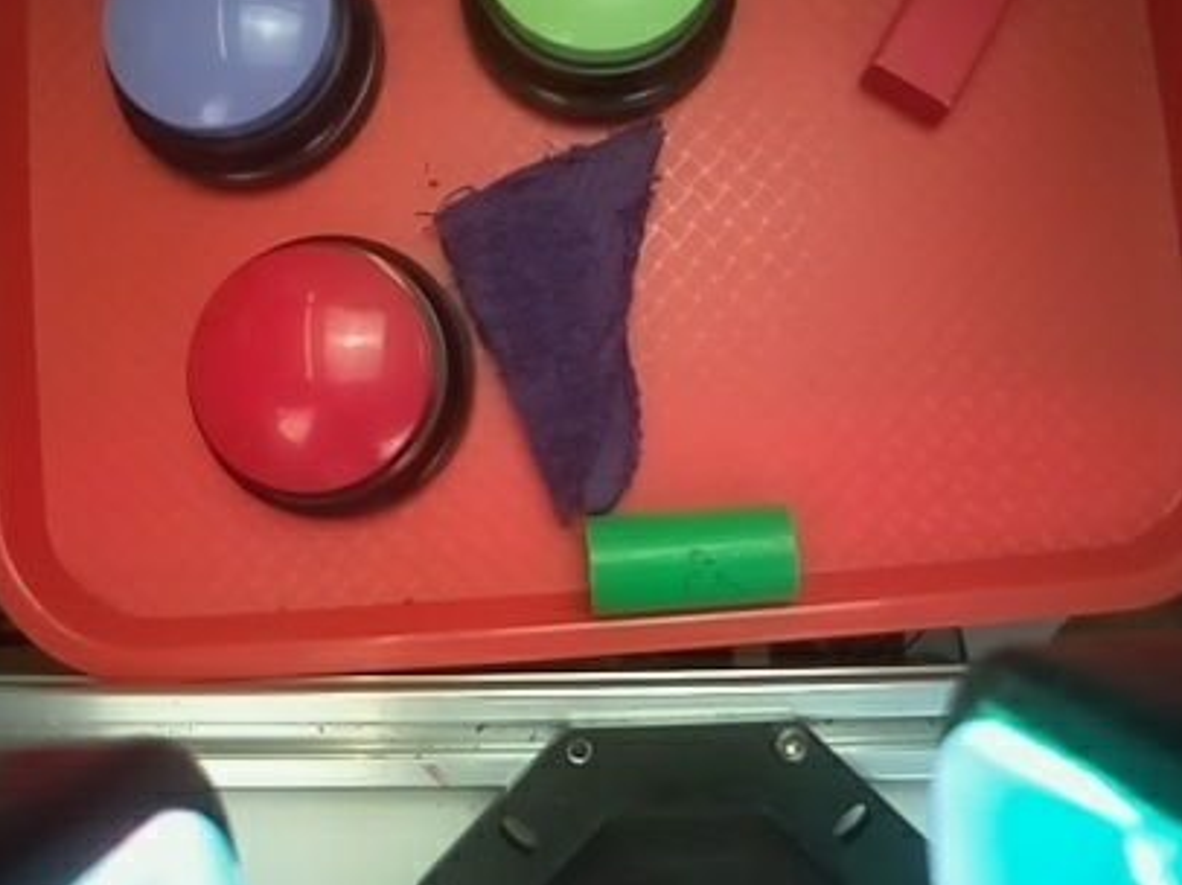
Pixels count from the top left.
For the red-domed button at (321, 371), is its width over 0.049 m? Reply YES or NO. YES
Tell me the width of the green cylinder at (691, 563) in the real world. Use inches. about 1.1 in
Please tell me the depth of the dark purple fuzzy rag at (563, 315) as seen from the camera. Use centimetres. about 28.9 cm
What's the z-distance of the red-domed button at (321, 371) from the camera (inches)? about 10.7 in
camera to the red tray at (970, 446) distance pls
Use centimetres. about 30.6 cm
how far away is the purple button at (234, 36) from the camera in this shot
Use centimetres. about 27.3 cm
